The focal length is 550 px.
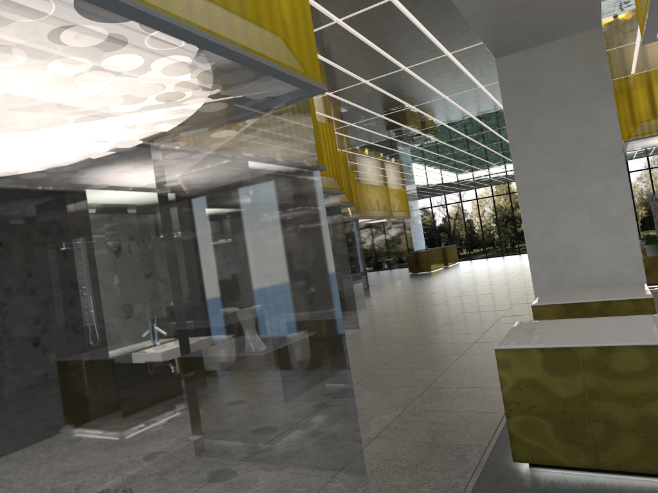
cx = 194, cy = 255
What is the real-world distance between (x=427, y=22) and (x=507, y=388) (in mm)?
6871

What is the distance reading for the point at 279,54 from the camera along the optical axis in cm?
488

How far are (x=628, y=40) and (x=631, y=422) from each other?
1122cm

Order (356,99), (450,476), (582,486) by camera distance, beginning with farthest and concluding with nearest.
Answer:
(356,99) > (450,476) > (582,486)

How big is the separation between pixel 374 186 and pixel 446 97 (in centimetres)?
1764

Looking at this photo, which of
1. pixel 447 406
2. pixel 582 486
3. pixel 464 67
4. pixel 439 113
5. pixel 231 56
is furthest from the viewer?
pixel 439 113

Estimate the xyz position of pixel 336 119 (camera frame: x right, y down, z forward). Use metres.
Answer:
(3.95, -3.80, 15.35)

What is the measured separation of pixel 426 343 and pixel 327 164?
5483 millimetres

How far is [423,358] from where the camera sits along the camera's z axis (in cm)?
1042

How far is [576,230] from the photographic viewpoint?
31.5ft

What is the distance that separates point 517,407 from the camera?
16.3 feet

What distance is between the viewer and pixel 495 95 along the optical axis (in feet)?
49.5

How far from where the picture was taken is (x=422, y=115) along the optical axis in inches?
642

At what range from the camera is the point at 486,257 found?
4555cm

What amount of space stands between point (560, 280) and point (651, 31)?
5000mm

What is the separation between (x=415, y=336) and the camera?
1301 cm

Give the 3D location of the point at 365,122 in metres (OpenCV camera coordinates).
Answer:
(5.01, -3.90, 16.11)

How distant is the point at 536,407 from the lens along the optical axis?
16.0ft

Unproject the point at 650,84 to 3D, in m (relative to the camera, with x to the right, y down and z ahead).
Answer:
(12.36, -4.63, 14.88)

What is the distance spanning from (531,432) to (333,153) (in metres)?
11.4

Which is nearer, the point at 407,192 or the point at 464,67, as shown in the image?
the point at 464,67

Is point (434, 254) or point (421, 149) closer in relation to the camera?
point (421, 149)

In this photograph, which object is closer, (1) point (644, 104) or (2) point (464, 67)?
(2) point (464, 67)
